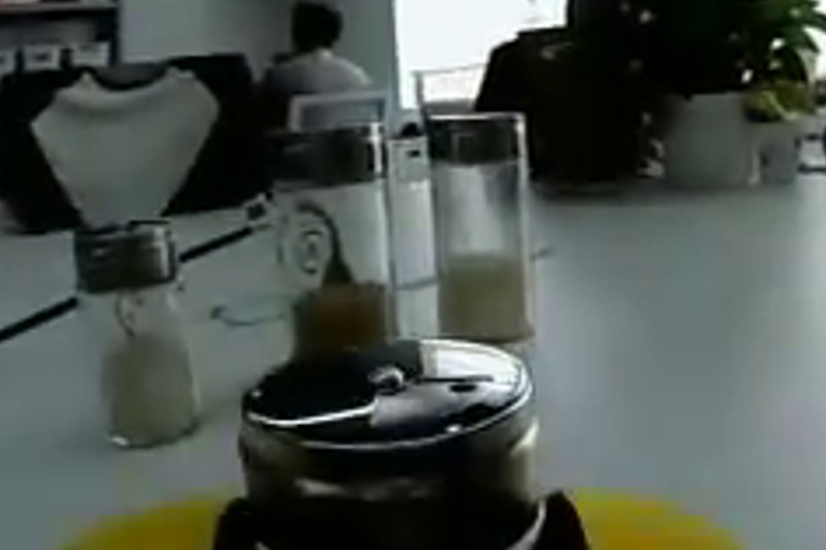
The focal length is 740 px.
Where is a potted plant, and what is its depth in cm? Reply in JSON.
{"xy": [719, 29], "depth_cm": 91.9}
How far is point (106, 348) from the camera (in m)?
0.27
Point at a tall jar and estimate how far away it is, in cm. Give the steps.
Location: (477, 152)
Edge pixels: (436, 231), (531, 226)
Apparent span = √((531 - 436)² + (231 - 226)²) = 95 px
True span ≈ 5.1 cm
Distance from the camera = focal length × true span / apparent span = 740 × 5.1 / 95 = 39.7 cm
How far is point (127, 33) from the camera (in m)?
4.85
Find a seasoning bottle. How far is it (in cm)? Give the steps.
Location: (330, 176)
Edge pixels: (279, 244), (391, 238)
Apparent span = √((391 - 279)² + (244 - 238)²) = 112 px
True span ≈ 5.0 cm
Distance from the camera = focal length × true span / apparent span = 740 × 5.0 / 112 = 33.0 cm
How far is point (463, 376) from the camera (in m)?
0.10
